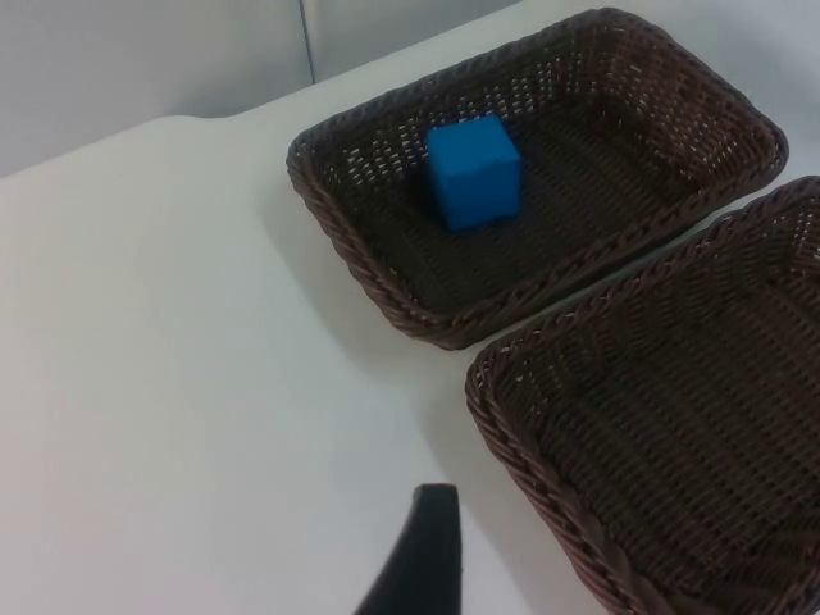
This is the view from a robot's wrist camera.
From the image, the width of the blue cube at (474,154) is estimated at 60 millimetres.
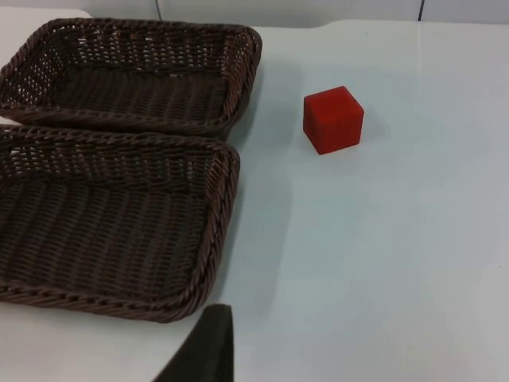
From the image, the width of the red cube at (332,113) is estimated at 73 millimetres.
